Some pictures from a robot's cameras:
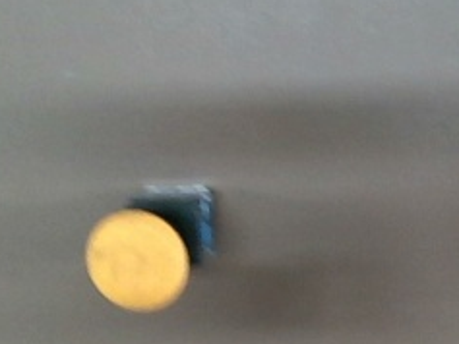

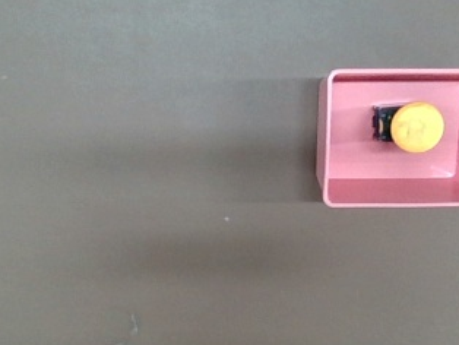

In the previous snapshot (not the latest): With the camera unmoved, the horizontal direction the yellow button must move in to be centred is right.
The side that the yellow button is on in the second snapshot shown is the right.
